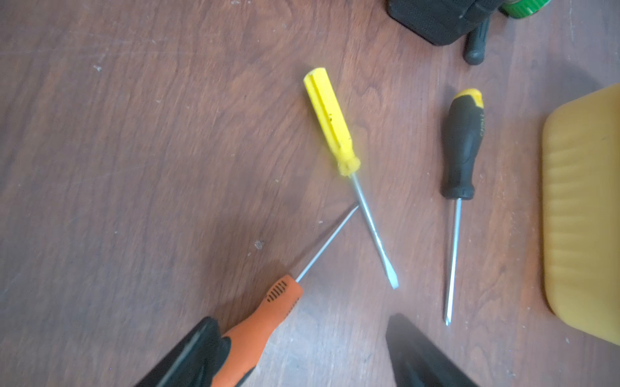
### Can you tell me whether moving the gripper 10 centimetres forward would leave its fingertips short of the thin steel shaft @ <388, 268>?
nope

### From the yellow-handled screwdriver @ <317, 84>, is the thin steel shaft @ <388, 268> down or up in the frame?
down

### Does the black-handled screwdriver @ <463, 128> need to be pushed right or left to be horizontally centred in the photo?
left

